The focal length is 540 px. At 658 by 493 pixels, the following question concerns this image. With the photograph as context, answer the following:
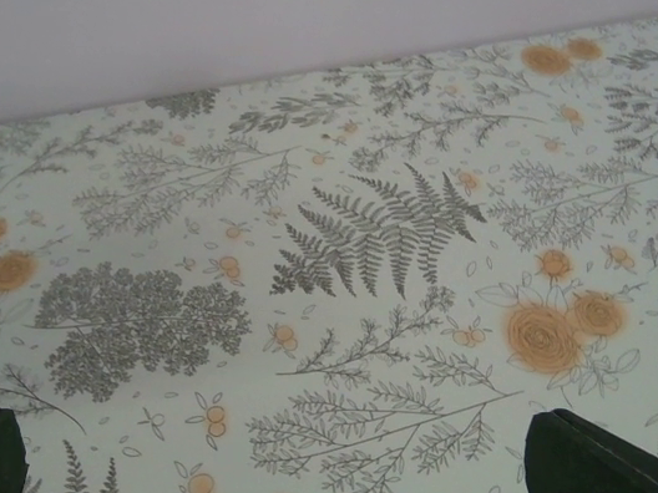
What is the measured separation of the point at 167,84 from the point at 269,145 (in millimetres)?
103

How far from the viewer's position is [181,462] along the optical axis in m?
0.274

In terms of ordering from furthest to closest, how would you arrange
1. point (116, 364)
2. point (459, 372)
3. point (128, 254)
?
point (128, 254)
point (459, 372)
point (116, 364)

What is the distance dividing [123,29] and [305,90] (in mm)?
147

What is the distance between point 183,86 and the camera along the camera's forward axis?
0.427m

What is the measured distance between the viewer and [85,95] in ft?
1.323

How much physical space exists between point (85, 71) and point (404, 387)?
31.8 cm

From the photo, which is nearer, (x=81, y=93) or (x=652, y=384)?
(x=652, y=384)

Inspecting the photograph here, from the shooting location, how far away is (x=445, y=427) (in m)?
0.300

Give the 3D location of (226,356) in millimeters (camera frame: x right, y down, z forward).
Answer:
(-60, 64, 308)

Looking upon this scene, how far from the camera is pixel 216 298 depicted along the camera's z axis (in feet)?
1.076

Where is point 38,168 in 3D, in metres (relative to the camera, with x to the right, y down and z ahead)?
(-0.212, -0.057, 0.370)

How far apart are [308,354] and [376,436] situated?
58mm

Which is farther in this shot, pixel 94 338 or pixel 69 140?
pixel 69 140

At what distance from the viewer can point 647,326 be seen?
0.347m

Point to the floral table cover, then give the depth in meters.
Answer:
[233,259], 0.344 meters

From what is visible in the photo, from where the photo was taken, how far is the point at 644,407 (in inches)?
12.53

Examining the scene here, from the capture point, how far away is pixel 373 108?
432mm
